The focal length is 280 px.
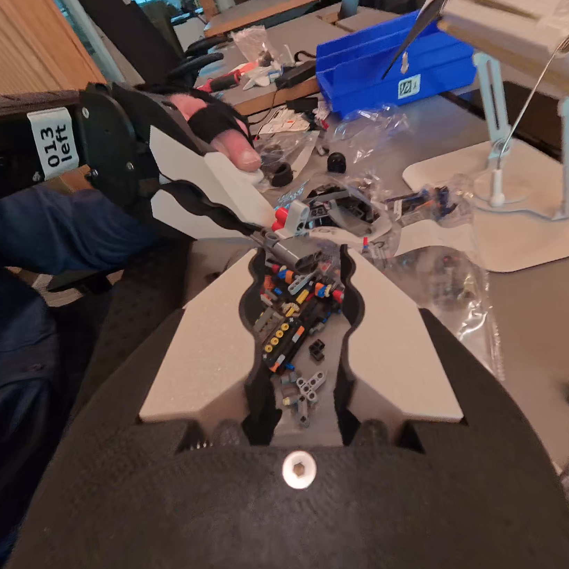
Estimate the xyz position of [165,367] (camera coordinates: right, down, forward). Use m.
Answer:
(-0.030, 0.021, 0.075)

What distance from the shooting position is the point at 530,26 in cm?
16.7

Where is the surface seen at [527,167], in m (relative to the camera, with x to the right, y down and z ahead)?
(0.310, -0.149, 0.330)

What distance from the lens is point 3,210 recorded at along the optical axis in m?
0.37

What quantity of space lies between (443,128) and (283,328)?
45.1 centimetres

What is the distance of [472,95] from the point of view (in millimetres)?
489

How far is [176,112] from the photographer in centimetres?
16.5

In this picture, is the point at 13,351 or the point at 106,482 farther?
the point at 13,351

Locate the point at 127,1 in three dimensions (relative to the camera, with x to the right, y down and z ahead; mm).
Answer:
(-2446, -4448, 4438)

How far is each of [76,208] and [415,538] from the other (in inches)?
19.96

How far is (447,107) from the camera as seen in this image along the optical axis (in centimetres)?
48.9

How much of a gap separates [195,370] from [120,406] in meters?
0.02

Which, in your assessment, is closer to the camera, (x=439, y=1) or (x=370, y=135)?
(x=439, y=1)

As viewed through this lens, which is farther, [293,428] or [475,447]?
[293,428]

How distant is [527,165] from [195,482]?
18.48 inches

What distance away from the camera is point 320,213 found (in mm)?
332

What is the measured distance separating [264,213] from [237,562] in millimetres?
151

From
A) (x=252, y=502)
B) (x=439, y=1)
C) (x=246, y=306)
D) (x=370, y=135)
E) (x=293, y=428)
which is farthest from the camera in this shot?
(x=370, y=135)

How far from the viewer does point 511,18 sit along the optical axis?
0.18 meters

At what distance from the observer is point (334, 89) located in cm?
51.0

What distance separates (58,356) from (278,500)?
1.368ft

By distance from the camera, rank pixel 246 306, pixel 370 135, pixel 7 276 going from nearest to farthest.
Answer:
pixel 246 306 → pixel 7 276 → pixel 370 135

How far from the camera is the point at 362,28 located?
92.9 centimetres
